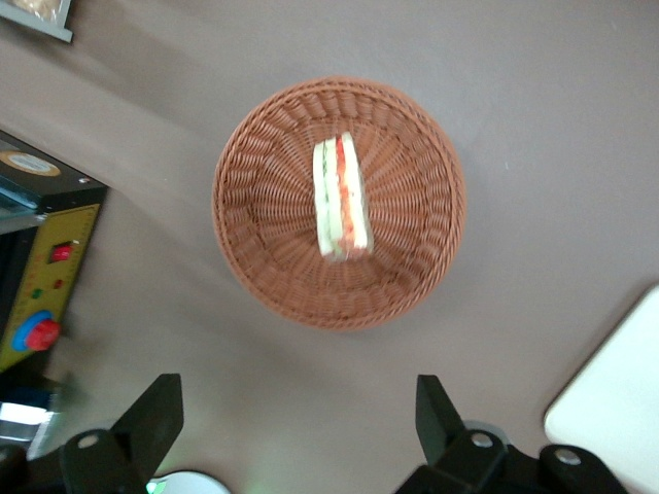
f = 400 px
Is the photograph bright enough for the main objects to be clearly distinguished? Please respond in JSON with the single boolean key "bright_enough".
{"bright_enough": true}
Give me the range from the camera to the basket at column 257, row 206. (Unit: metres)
Estimated at 0.511 m.
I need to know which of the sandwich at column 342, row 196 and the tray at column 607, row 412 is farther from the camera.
The tray is deeper.
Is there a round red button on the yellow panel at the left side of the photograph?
Yes, there is.
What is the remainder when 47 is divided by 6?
The remainder when 47 is divided by 6 is 5.
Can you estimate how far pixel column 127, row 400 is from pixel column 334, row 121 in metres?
Around 0.523 m, point to point.
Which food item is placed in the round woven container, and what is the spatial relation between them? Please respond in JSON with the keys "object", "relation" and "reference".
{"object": "sandwich", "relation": "in", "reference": "round woven basket"}
